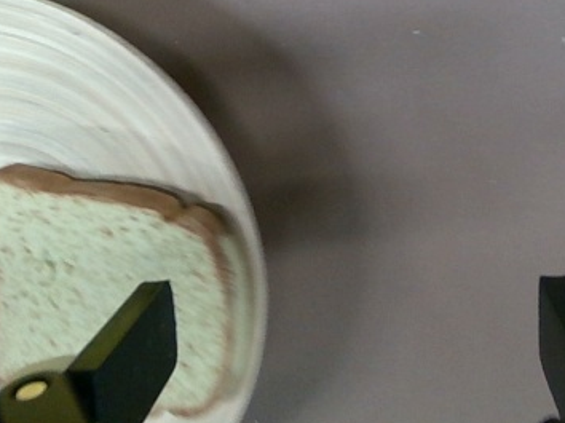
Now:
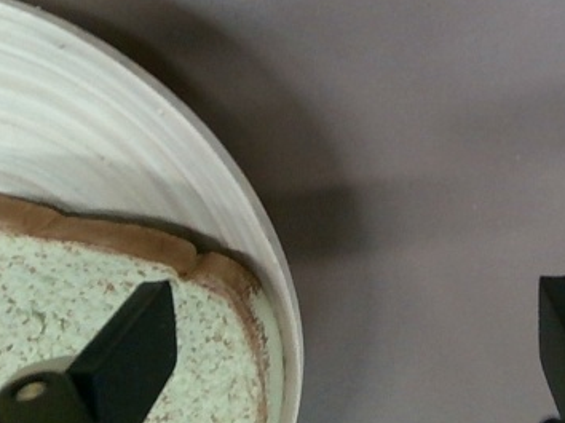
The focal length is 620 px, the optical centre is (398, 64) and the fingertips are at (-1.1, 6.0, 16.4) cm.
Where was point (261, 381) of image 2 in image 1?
[229, 310]
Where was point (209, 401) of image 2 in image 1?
[185, 329]
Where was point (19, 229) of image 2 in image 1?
[38, 187]
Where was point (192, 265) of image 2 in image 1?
[175, 211]
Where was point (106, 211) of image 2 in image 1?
[107, 176]
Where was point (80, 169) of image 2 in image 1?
[87, 141]
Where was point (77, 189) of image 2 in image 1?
[84, 158]
